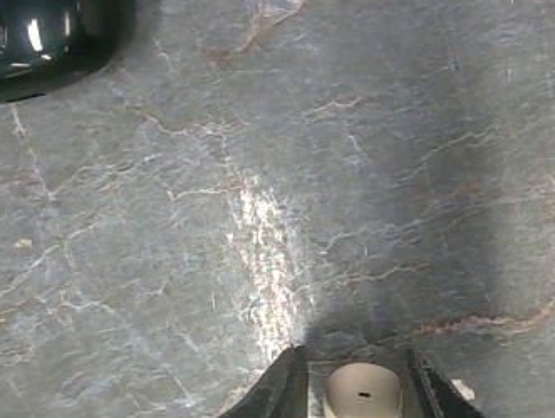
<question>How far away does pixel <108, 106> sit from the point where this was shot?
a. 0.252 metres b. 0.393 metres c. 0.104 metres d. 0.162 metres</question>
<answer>d</answer>
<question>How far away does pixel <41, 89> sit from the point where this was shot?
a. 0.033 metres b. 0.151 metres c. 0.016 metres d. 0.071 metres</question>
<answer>b</answer>
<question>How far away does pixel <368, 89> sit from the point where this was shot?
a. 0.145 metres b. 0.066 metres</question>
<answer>a</answer>
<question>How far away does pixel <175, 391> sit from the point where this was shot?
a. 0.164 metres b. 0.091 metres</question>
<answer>a</answer>
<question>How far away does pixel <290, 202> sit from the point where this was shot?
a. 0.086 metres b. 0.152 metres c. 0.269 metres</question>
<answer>b</answer>
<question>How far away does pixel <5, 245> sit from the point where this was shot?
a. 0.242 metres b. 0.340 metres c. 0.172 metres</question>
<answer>c</answer>
